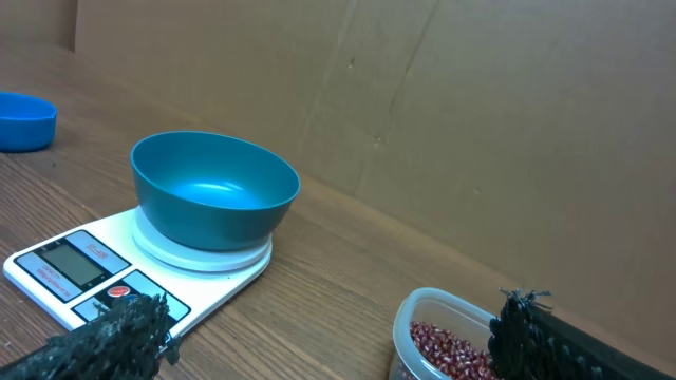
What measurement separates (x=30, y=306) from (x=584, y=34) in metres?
0.694

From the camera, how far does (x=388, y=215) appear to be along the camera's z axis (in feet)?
2.101

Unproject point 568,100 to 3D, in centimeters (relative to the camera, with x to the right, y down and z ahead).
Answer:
(34.4, -12.9, 50.1)

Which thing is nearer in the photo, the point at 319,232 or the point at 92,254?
the point at 92,254

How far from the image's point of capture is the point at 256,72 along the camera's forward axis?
0.683 meters

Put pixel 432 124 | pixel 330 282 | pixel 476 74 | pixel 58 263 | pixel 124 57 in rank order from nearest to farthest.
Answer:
pixel 58 263, pixel 330 282, pixel 476 74, pixel 432 124, pixel 124 57

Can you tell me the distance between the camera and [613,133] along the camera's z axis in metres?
0.489

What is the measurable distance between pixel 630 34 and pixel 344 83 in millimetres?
414

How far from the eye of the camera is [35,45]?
2.646 feet

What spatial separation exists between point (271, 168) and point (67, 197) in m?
0.230

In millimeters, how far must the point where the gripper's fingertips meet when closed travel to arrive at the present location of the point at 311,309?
281

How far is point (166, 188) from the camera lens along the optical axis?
1.242 ft

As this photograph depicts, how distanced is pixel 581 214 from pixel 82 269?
0.642 meters

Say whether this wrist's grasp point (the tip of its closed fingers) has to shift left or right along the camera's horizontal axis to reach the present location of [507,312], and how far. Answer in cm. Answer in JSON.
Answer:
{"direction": "right", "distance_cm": 4.7}

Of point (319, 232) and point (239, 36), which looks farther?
point (239, 36)

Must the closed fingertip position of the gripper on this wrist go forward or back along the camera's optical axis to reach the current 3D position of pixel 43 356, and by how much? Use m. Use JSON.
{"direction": "back", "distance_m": 0.035}

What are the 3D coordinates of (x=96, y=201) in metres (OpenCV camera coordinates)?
(-0.276, 0.015, 0.394)

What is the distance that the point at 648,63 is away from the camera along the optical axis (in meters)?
0.458

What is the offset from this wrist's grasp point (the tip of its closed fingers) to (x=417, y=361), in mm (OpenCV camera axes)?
(61, 93, 157)

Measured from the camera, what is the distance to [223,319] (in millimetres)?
311

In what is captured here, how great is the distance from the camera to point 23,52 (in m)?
0.745

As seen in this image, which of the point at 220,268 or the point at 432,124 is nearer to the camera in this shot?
the point at 220,268

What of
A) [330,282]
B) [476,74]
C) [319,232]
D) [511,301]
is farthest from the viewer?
[476,74]

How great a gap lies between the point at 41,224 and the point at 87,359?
36.3 cm

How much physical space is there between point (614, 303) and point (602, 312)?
23 mm

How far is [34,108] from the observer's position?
460 millimetres

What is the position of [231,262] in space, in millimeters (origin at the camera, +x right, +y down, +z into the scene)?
(-98, 70, 326)
